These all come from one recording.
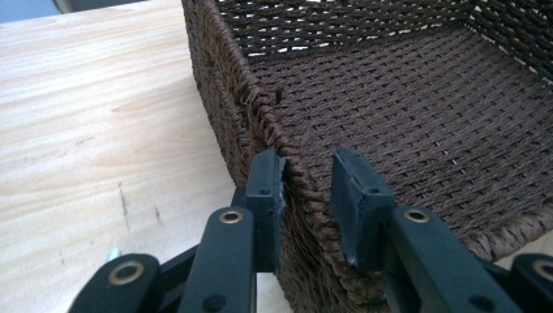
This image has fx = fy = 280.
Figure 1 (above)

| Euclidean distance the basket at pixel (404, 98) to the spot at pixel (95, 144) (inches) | 11.5 |
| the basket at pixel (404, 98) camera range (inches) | 11.4 |
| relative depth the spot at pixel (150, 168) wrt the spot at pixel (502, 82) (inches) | -3.4 |
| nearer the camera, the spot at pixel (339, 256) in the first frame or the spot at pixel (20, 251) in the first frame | spot at pixel (339, 256) in the first frame |
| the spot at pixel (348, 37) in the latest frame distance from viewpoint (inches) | 12.9 |
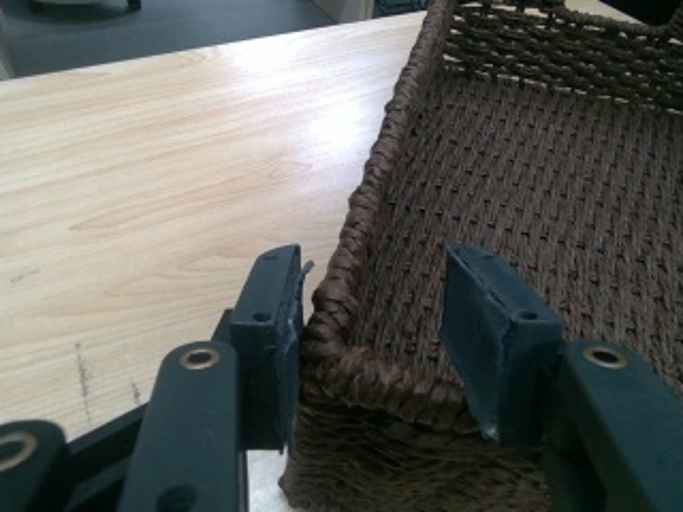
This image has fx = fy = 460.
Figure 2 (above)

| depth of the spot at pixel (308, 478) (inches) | 6.2 |
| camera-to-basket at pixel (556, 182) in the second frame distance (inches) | 12.7 |
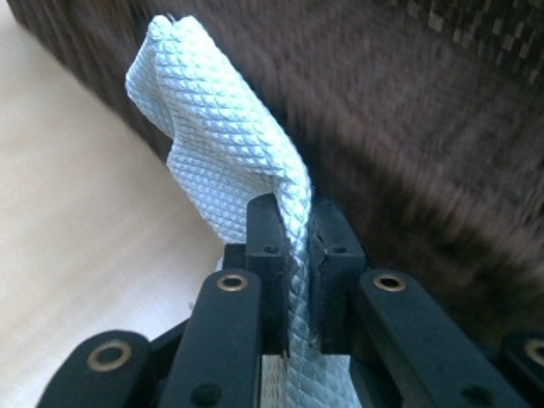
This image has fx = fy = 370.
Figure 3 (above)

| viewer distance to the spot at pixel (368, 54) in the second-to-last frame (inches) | 17.4 |
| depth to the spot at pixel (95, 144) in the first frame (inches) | 9.4 |
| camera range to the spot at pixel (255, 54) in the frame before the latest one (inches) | 16.5 |
